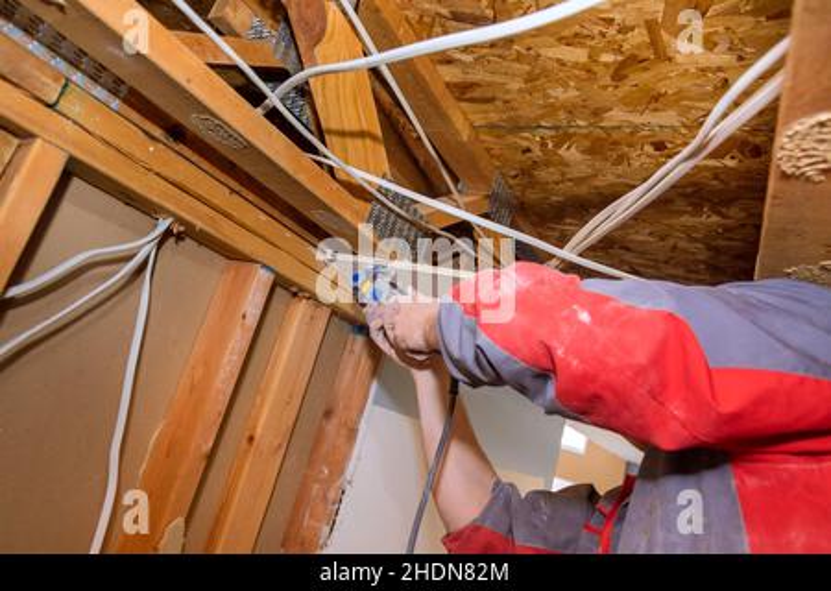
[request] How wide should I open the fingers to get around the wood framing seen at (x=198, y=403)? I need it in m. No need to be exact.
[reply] 0.11 m.
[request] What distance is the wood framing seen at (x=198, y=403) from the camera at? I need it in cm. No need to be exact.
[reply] 128 cm.
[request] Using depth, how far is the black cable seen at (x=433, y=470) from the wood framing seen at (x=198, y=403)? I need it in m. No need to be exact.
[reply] 0.49 m.
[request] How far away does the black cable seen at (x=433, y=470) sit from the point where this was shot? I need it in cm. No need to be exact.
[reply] 130 cm.
